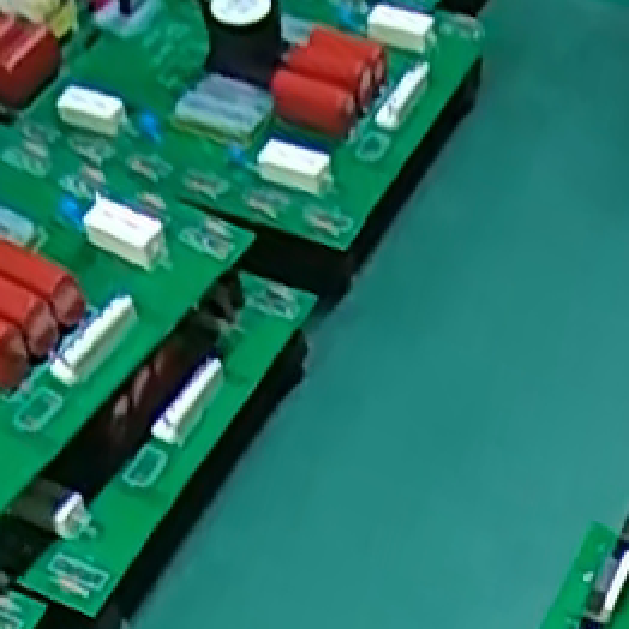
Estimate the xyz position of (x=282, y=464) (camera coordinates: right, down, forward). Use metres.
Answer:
(-0.010, 0.047, 0.448)

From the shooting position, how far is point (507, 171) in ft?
1.715

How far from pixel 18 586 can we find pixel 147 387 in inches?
2.65

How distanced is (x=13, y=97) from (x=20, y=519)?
0.180 metres

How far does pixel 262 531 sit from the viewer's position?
0.427 meters

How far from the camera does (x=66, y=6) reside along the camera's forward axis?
528 mm

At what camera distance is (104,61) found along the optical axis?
20.94 inches

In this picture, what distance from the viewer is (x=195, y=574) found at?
1.363 ft

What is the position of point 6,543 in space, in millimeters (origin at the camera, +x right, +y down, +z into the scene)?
(-83, 62, 386)

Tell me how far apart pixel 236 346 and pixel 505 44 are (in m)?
0.185

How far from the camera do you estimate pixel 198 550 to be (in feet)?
1.388

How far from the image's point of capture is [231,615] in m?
0.400

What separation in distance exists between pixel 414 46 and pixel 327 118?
4.7 centimetres

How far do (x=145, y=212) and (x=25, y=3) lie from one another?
16.3 centimetres

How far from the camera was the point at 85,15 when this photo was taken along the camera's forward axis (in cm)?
54.8

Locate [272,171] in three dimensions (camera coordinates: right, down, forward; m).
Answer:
(-0.014, -0.046, 0.476)

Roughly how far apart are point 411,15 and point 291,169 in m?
0.083

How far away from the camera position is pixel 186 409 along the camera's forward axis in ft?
1.336
